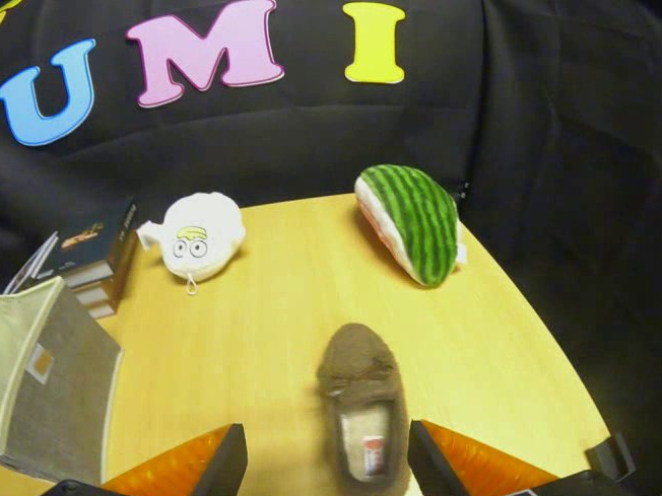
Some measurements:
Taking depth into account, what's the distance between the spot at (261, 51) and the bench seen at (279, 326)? 0.745 m
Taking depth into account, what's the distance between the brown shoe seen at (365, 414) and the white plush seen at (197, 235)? 0.417 m
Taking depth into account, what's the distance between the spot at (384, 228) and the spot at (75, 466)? 0.577 m
